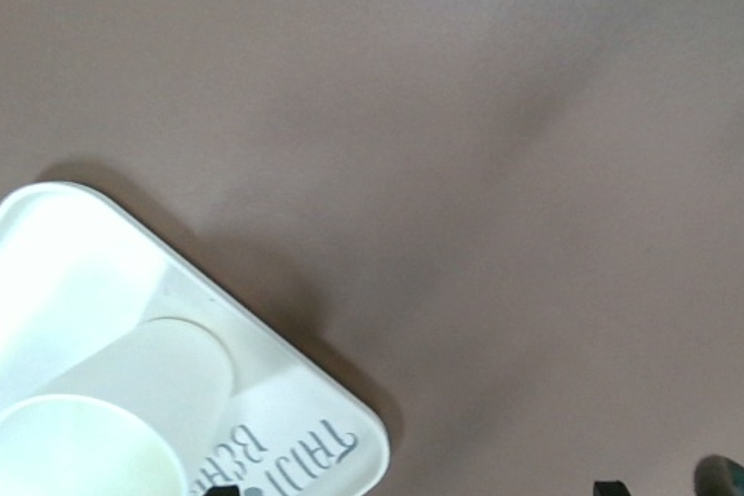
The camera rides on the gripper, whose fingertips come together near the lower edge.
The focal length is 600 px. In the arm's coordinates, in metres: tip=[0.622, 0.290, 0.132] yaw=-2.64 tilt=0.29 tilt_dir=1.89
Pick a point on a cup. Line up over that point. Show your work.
Cup: at (91, 458)
Where the gripper would land: (445, 292)
Offset right in the image ~ -0.156 m
Offset up in the image ~ -0.059 m
Image right, in the arm's axes = (cos(yaw), sin(yaw)) = (cos(-2.64), sin(-2.64)) = (-0.877, -0.481)
Image up, in the arm's axes = (-sin(yaw), cos(yaw)) = (0.481, -0.877)
Move = offset right * image right + offset up * image up = -0.156 * (-0.877, -0.481) + (-0.059) * (0.481, -0.877) = (0.108, 0.127) m
New position = tip + move = (0.622, 0.290) + (0.108, 0.127) = (0.730, 0.417) m
Distance to move = sqrt(0.108**2 + 0.127**2) = 0.167 m
Lined up to begin with (within 0.02 m)? 0.167 >= 0.02, so no
